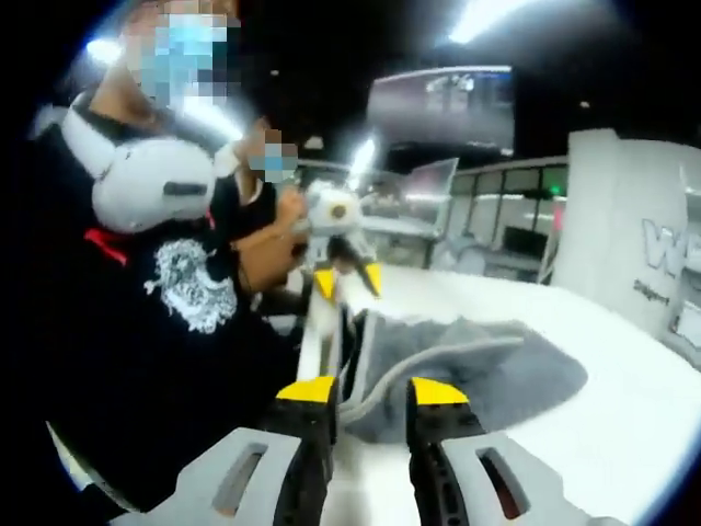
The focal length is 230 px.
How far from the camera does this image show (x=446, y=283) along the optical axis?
64.2 centimetres

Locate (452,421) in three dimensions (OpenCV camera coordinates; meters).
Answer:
(0.032, 0.054, 0.067)

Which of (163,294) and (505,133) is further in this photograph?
(505,133)

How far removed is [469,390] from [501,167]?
4832 millimetres

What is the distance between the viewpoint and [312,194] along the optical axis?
343mm

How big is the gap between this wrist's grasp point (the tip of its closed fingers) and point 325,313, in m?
0.223

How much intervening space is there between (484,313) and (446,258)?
2.308 meters

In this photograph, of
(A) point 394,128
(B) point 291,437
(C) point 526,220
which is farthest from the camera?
(C) point 526,220

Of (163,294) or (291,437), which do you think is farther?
(163,294)

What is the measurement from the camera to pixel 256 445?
0.186 feet

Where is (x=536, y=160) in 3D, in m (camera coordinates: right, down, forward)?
(2.949, -1.909, 2.822)

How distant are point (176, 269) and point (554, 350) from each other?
54.6cm

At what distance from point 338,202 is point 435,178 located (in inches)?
21.48

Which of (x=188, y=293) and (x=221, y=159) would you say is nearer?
(x=188, y=293)

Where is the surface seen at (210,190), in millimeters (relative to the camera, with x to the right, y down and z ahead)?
(-204, -110, 248)

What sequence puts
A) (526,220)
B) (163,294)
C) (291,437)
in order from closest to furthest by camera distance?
(291,437) < (163,294) < (526,220)

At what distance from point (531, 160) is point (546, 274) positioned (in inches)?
86.79

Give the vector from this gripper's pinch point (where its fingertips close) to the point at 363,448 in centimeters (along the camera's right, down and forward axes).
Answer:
(-1.2, 7.1, 0.4)

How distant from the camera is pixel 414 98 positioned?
2.279 feet

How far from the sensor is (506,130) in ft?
1.681

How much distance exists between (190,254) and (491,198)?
4.891 m

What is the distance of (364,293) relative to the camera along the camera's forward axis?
459 millimetres

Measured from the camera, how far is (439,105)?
2.095 ft

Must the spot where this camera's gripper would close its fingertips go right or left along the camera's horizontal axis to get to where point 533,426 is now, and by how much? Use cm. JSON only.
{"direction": "right", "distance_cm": 15.4}

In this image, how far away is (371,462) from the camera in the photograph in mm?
120

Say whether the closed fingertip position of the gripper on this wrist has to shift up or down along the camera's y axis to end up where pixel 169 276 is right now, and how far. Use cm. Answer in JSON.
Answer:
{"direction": "up", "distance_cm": 5.0}

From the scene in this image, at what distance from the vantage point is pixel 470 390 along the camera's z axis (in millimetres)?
203
